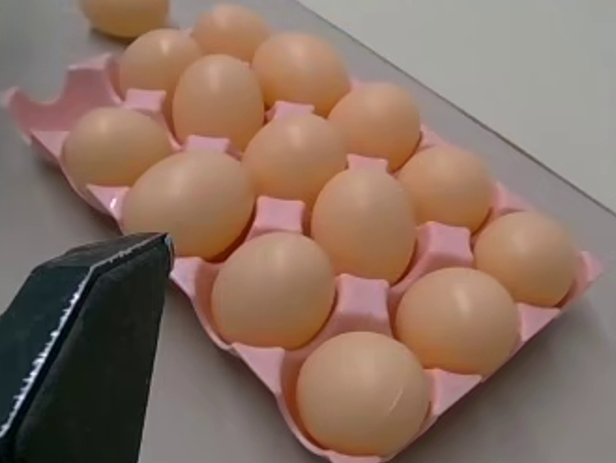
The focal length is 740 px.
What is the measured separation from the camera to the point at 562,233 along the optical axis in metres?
0.274

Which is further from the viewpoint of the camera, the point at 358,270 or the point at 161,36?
the point at 161,36

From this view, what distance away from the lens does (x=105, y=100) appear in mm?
343

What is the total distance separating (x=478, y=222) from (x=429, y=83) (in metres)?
0.149

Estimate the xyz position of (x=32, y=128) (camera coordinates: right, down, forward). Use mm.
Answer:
(-120, -45, 330)

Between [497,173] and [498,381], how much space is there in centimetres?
12.5

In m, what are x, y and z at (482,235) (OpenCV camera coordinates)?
(0.067, 0.001, 0.282)

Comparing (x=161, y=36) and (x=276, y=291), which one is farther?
(x=161, y=36)

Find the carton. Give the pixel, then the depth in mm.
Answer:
(42,109), 337 mm

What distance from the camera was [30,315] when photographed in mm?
70

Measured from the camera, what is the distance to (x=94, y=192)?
11.31 inches

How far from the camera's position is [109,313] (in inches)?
3.08

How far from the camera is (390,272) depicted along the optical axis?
0.880 feet

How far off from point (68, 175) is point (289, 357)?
0.123m

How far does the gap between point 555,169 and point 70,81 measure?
237 mm

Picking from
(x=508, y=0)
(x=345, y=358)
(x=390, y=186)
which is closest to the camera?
(x=345, y=358)

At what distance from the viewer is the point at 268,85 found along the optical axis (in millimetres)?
337

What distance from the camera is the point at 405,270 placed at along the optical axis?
0.905 ft
